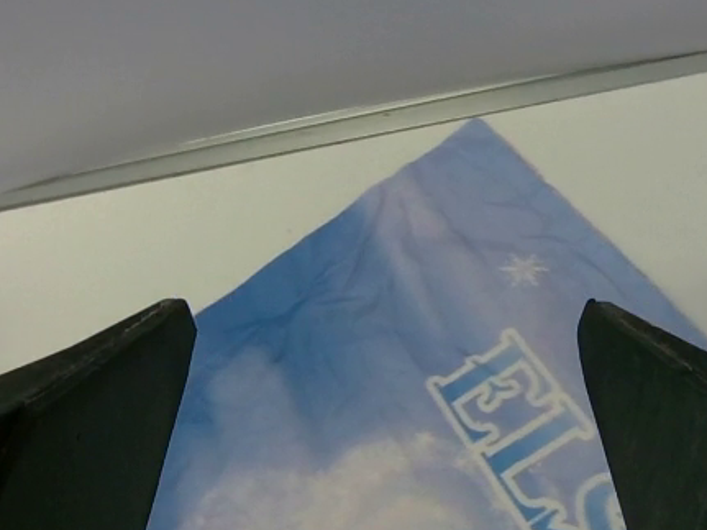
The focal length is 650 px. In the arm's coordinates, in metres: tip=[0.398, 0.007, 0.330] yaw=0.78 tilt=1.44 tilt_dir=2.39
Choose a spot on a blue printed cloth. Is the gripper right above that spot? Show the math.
Blue printed cloth: pixel (384, 452)
Spot straight below the gripper: (554, 521)
Offset right in the picture ≈ -0.112 m
Offset up in the picture ≈ 0.050 m
Picture right, in the arm's axes = (cos(yaw), sin(yaw)) = (cos(0.78), sin(0.78)) = (0.711, 0.703)
Picture up, in the arm's axes = (-sin(yaw), cos(yaw)) = (-0.703, 0.711)
Move = offset right * picture right + offset up * picture up = -0.112 * (0.711, 0.703) + 0.050 * (-0.703, 0.711) = (-0.115, -0.043) m
Target = tip + move = (0.398, 0.007) + (-0.115, -0.043) = (0.283, -0.036) m
Length of the move = sqrt((-0.115)^2 + (-0.043)^2) = 0.123 m
Lined up (within 0.02 m)? 0.123 >= 0.02, so no
